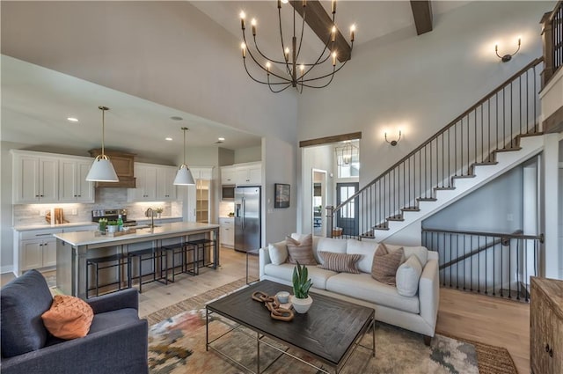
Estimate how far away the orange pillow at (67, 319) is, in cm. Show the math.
Endpoints: (41, 317), (94, 317)
Real size: about 36.0 cm
Size in the image = 94 - 41 = 53 px
Focal length: about 250 px
Depth = focal length * real size / size in the image = 250 * 36.0 / 53 = 169.8 cm
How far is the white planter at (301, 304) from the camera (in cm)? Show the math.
Endpoints: (290, 301), (313, 301)
Real size: about 20.0 cm
Size in the image = 313 - 290 = 23 px
Depth = focal length * real size / size in the image = 250 * 20.0 / 23 = 217.4 cm
